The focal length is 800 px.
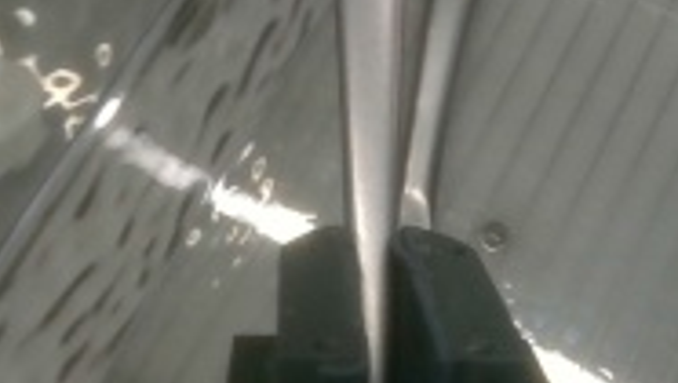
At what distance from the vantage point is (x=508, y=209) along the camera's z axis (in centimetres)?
22.2

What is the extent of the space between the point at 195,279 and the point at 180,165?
0.04 meters

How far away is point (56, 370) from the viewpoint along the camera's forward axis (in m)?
0.18

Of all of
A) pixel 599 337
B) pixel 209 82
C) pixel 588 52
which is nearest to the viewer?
pixel 209 82

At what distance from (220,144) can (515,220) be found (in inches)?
3.27

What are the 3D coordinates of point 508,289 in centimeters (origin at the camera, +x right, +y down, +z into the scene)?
(4.5, 2.7, 21.4)

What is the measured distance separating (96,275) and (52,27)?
0.06 meters

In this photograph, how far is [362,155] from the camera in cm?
9.0

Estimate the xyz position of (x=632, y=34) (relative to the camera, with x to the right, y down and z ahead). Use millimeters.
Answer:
(85, -45, 239)

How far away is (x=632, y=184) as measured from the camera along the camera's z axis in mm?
224

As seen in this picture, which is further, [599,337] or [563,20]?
[563,20]

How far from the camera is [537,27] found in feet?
0.79

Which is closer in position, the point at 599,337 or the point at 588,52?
the point at 599,337

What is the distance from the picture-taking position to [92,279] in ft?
0.57

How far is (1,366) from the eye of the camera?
0.499 ft

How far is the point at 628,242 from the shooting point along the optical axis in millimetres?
219

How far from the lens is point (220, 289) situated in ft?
0.70

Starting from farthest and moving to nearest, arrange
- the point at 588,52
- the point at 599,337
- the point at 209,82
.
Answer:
the point at 588,52, the point at 599,337, the point at 209,82

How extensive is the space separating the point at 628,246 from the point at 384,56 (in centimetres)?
14.9

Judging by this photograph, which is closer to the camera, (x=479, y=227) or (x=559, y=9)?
(x=479, y=227)

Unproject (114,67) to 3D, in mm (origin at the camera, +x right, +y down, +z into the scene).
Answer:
(-65, -36, 228)

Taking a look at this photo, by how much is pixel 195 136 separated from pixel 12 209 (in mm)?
62

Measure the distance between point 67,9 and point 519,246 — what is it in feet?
0.43
